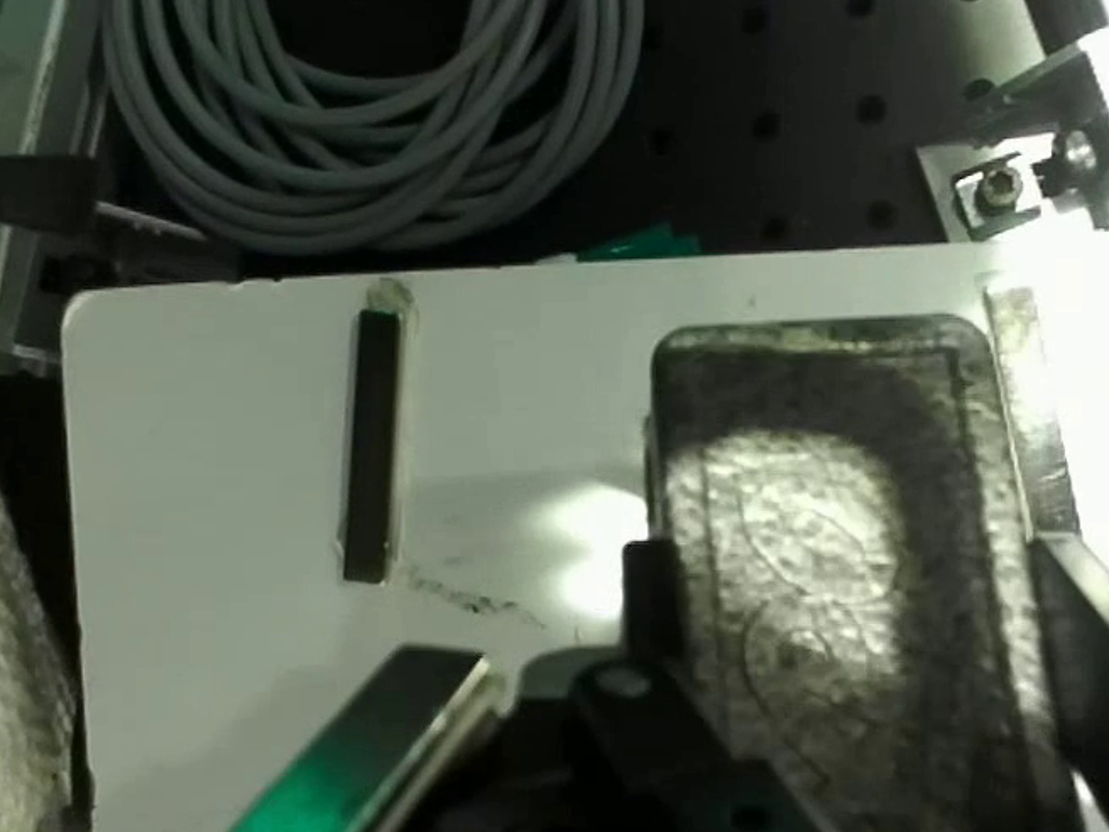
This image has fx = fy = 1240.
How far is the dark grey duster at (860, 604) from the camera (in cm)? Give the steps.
True span ≈ 4.3 cm
Endpoints: (682, 634), (1030, 576)
Span in pixels = sqrt((1030 - 682)^2 + (634 - 576)^2) = 353 px
Depth = focal length * true span / span in pixels = 1240 * 4.3 / 353 = 15.1 cm
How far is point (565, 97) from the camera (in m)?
0.29
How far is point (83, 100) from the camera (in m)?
0.29
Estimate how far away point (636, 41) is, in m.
0.29
